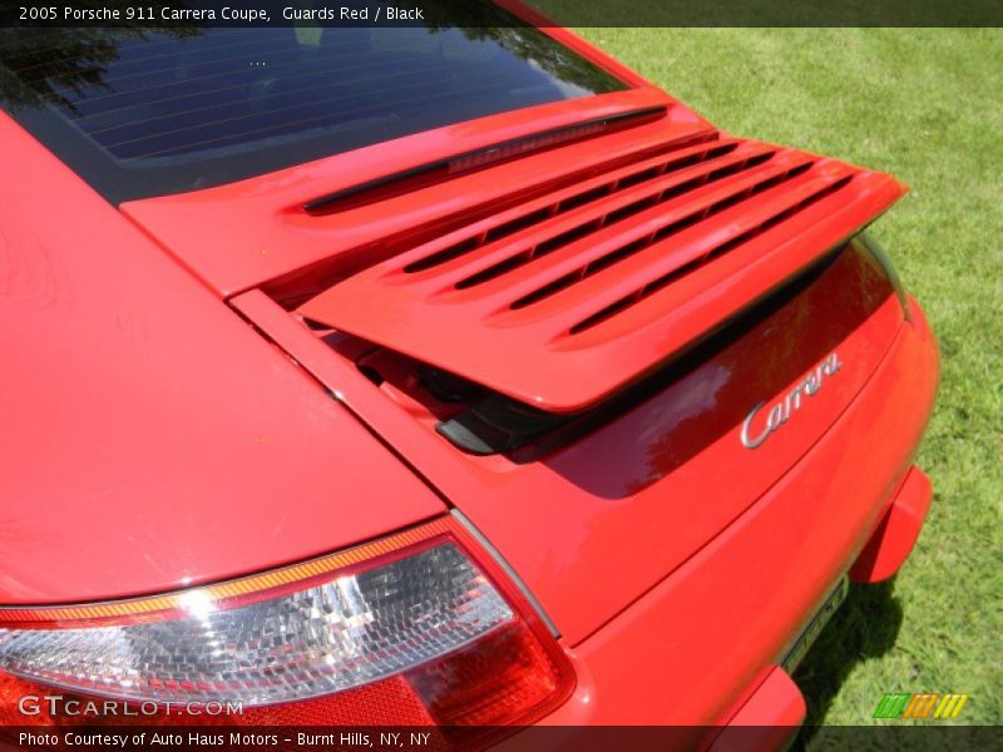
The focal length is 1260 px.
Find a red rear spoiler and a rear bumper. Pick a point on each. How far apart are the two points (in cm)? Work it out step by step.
Red rear spoiler: at (606, 270), depth ≈ 176.6 cm
Rear bumper: at (770, 570), depth ≈ 178.8 cm
Difference in the image plane ≈ 48.6 cm
Depth difference = 178.8 - 176.6 = 2.2 cm
Straight-line distance = sqrt(difference in the image plane^2 + depth difference^2) = sqrt(48.6^2 + 2.2^2) = 48.6 cm
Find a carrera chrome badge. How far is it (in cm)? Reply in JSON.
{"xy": [789, 402], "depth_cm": 190.8}
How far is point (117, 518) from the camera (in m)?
1.491
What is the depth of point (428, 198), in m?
1.934
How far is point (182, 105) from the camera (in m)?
2.005
